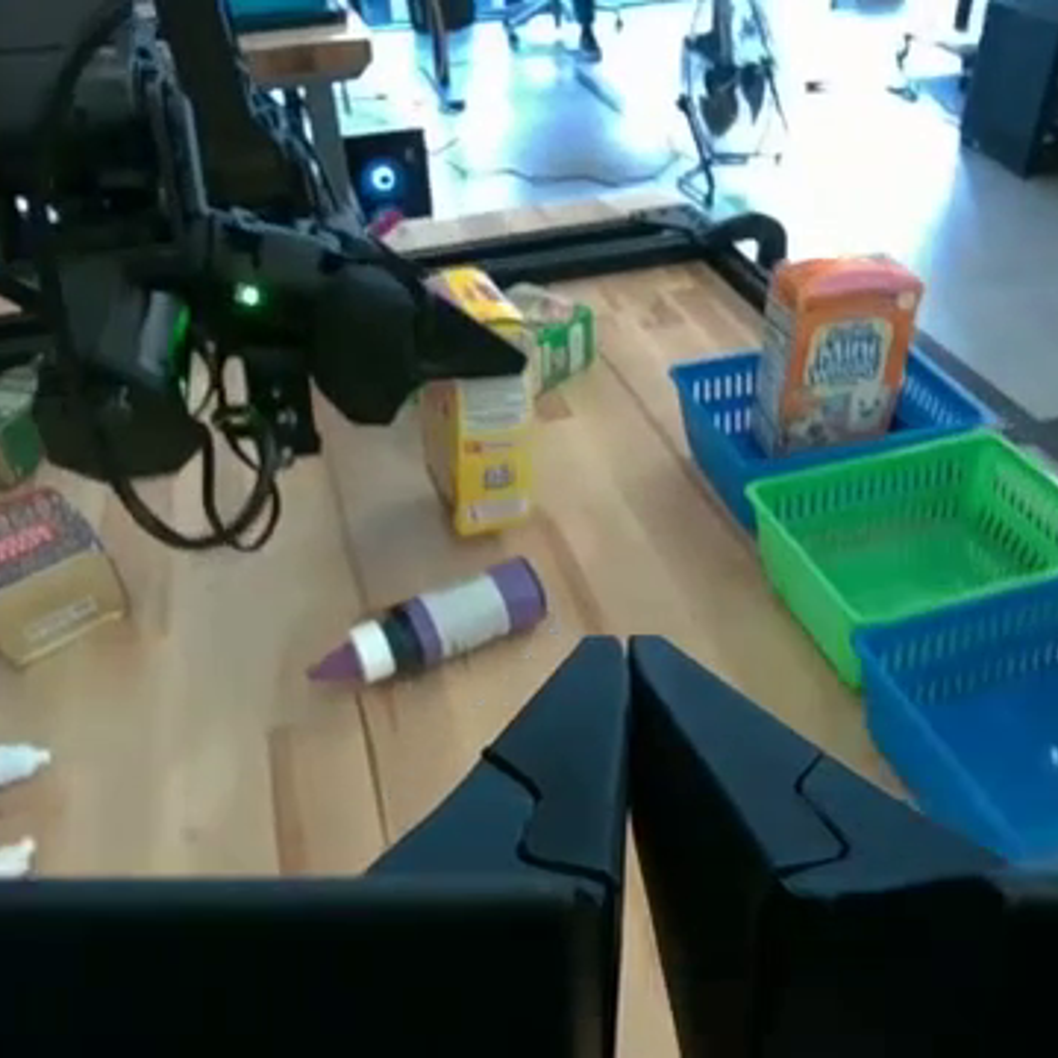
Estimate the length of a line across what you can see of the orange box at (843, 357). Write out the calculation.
True size ~ 7.9 cm
Endpoints: (765, 347), (902, 366)
Apparent size = sqrt((902 - 765)**2 + (366 - 347)**2) = 138 px
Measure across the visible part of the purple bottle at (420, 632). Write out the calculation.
True size ~ 11.9 cm
Endpoints: (309, 676), (542, 585)
Apparent size = sqrt((542 - 309)**2 + (676 - 585)**2) = 250 px
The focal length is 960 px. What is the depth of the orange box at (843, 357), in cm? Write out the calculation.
Distance = focal length * true size / apparent size = 960 * 7.9 / 138 = 55.0 cm
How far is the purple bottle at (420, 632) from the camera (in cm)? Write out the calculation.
Distance = focal length * true size / apparent size = 960 * 11.9 / 250 = 45.7 cm
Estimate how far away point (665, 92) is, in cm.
373.4
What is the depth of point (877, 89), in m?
3.915
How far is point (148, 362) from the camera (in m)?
0.371
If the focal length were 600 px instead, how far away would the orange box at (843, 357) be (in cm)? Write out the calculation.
Distance = focal length * true size / apparent size = 600 * 7.9 / 138 = 34.3 cm
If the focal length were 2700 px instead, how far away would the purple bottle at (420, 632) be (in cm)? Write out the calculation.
Distance = focal length * true size / apparent size = 2700 * 11.9 / 250 = 128.5 cm
